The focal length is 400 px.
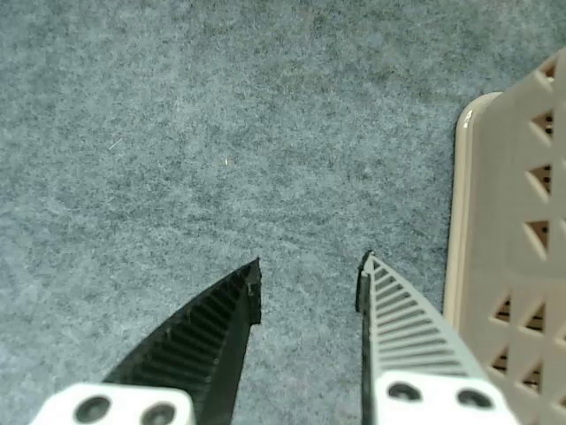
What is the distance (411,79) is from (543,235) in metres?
0.083

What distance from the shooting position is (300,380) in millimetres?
149

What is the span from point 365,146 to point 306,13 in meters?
0.059

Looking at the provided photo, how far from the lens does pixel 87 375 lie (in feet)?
0.481

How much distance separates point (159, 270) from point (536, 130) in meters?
0.132

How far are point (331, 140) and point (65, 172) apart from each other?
103 millimetres

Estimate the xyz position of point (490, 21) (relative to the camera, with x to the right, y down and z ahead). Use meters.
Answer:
(0.086, -0.079, 0.165)

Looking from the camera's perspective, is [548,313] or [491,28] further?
[491,28]

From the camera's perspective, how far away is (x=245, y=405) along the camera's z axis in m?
0.147

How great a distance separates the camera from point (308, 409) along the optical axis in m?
0.148

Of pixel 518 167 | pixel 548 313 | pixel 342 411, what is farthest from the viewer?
pixel 342 411

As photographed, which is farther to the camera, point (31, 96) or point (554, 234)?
point (31, 96)

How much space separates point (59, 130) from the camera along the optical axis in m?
0.155

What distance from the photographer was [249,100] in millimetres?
158

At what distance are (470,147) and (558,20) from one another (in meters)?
0.072

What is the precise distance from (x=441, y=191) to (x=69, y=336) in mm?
151

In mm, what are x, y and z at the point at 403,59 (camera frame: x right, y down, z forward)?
(49, -62, 162)

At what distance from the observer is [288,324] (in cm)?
15.0

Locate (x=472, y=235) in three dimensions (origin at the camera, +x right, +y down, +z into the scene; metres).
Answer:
(0.069, 0.008, 0.145)

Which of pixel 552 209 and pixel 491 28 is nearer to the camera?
pixel 552 209

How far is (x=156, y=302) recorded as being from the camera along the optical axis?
150 mm

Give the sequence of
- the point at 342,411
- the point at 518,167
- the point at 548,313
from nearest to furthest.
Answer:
the point at 548,313 < the point at 518,167 < the point at 342,411

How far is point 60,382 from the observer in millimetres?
146
